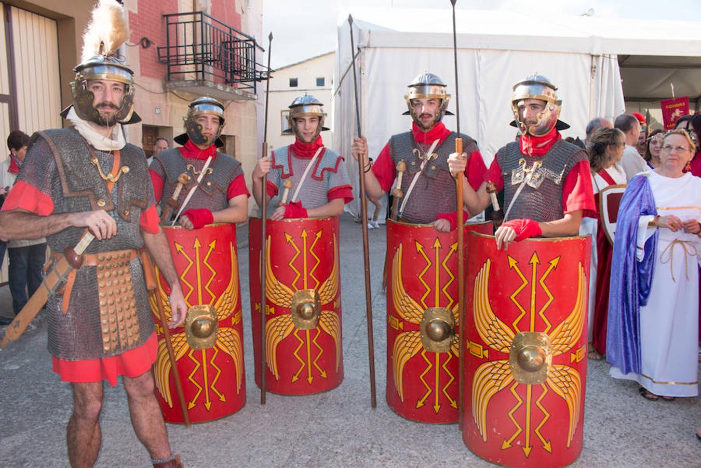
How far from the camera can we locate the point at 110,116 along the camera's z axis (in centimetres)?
209

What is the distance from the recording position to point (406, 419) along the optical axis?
119 inches

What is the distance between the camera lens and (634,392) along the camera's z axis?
3420mm

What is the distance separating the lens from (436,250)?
2789mm

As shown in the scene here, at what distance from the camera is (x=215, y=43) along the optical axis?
10891mm

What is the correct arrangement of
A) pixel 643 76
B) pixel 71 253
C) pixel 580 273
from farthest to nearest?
pixel 643 76
pixel 580 273
pixel 71 253

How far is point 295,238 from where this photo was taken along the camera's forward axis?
10.3 feet

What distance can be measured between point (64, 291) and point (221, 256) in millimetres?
968

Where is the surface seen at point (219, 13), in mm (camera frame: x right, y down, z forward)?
(-2654, -4469, 11375)

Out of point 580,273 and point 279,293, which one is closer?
point 580,273

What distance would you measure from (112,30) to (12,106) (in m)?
4.50

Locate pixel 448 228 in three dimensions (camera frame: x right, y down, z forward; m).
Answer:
(0.48, -0.03, 2.75)

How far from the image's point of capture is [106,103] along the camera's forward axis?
2068 mm

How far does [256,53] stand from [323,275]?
35.3 ft

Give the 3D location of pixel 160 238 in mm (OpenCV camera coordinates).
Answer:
(-796, 21, 2348)

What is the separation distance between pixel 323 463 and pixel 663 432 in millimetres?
1770

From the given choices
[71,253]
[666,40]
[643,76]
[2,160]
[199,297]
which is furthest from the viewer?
[643,76]

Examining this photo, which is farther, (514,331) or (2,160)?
(2,160)

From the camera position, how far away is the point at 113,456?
2.64m

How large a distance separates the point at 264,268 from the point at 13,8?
469 cm

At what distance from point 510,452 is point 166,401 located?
5.77ft

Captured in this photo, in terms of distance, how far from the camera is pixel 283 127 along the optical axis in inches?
1205

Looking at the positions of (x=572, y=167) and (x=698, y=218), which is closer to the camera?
(x=572, y=167)
